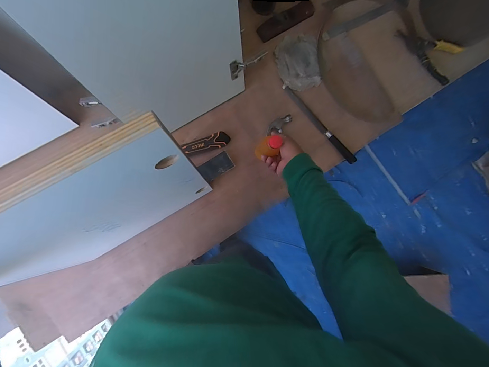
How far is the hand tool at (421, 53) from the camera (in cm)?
76.4
